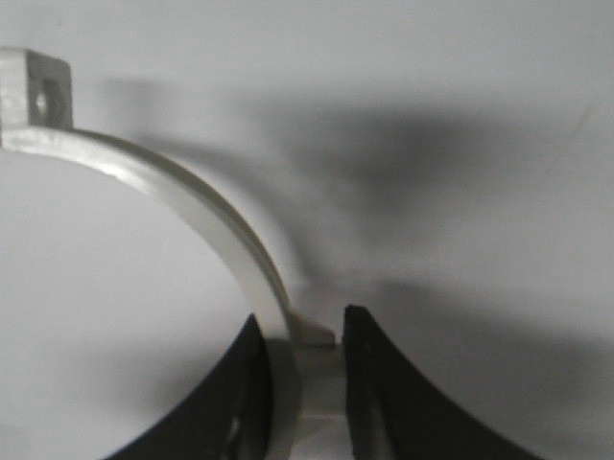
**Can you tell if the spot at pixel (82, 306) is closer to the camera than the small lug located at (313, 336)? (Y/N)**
N

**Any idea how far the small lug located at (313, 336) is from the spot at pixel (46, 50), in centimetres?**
approx. 11.3cm

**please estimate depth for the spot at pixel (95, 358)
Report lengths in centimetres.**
approx. 15.0cm

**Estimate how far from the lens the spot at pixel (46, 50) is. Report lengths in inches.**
approx. 5.5in

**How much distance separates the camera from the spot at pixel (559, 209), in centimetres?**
approx. 14.5cm

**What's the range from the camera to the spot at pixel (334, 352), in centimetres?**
approx. 9.1cm

